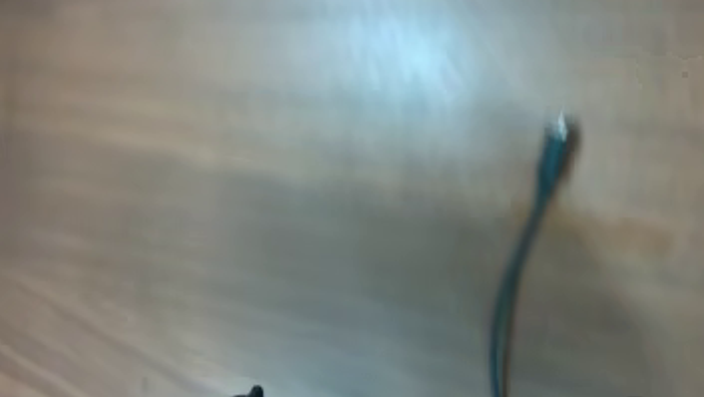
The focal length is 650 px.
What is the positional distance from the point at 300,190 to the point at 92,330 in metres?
0.231

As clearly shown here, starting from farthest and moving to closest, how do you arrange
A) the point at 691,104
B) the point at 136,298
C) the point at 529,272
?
the point at 136,298, the point at 529,272, the point at 691,104

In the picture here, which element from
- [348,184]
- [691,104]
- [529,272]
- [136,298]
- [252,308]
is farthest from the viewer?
[136,298]

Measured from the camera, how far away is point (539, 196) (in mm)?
319

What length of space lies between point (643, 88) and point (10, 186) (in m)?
0.528

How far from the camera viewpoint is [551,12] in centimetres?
31.6

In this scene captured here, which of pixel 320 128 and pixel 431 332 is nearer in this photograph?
pixel 431 332

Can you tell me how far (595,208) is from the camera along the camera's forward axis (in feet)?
0.994

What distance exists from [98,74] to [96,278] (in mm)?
157

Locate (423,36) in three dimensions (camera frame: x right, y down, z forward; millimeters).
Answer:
(41, -91, 360)

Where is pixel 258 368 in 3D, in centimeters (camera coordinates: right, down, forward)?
(-5.8, 10.9, 43.0)

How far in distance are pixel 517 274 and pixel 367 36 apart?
0.537 feet

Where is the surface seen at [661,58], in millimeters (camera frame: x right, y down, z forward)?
(145, -65, 285)

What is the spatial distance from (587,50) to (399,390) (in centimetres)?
21.1

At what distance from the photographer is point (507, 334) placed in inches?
12.95

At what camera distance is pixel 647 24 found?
0.289 m

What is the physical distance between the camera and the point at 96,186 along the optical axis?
1.734 ft

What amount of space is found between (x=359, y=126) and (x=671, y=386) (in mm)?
217

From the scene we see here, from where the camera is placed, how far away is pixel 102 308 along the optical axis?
52.3 cm

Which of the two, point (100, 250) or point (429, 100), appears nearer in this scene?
point (429, 100)

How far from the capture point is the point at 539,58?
1.051 feet

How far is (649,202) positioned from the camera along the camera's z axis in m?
0.288
